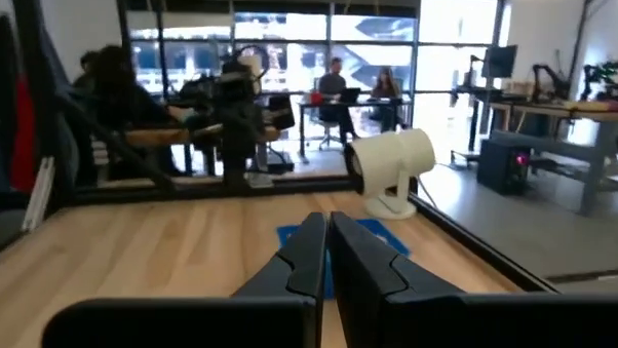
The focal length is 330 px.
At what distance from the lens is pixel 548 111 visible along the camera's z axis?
2909 millimetres

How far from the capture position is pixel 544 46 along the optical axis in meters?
3.772

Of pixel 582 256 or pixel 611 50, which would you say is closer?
pixel 582 256

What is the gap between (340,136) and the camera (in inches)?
154.99

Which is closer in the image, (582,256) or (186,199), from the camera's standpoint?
(186,199)

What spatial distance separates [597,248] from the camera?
2180 millimetres

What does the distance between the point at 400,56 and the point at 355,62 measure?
617 millimetres

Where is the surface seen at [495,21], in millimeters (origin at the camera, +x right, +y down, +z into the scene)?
(2416, -1986, 4340)

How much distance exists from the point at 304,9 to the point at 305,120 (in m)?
1.432

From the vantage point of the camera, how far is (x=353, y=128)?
13.005 feet

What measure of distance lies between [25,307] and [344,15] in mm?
4433

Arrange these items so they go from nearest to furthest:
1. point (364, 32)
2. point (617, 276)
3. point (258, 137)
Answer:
point (258, 137) → point (617, 276) → point (364, 32)

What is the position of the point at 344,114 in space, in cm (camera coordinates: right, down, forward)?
(40.8, -69.3, 389.4)

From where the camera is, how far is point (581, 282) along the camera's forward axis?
5.998 ft

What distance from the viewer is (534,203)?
293.3cm

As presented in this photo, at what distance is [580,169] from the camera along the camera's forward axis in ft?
9.361

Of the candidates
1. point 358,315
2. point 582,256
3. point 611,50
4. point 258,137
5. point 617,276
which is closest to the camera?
point 358,315

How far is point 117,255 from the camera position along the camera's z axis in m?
0.500

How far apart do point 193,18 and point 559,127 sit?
3.976m

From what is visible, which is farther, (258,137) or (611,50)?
(611,50)

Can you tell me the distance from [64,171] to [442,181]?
3.424 metres

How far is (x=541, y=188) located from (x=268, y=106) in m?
3.434

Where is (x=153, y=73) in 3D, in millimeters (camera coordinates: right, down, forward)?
(-1649, -1066, 3476)
